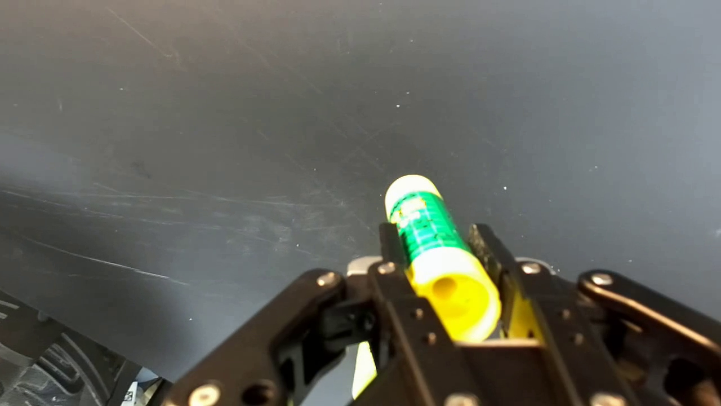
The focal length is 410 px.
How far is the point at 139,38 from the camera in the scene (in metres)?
0.340

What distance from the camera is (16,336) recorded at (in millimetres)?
641

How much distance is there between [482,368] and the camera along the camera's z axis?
8.8cm

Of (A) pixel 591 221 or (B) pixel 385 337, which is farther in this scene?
(A) pixel 591 221

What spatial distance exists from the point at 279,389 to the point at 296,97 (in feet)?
0.979

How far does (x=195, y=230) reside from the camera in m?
0.429

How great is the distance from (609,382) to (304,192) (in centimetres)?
33.8

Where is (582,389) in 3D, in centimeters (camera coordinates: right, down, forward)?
(3.8, 3.2, 7.2)

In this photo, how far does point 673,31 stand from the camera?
0.296 meters

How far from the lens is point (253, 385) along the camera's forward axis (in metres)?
0.082

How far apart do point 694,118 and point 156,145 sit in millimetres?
456

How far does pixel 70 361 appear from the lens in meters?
0.704

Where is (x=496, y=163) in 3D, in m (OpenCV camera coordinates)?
(0.116, -0.036, 0.358)

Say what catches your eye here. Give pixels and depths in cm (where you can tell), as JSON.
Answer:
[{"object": "mug", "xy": [364, 367]}, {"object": "glue stick", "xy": [428, 226], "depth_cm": 16.7}, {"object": "black chair", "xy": [50, 361], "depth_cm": 70.3}]

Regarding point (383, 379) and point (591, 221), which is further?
point (591, 221)

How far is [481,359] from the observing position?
91 millimetres

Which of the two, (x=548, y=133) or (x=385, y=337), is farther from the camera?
(x=548, y=133)

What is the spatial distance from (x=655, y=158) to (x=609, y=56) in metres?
0.098
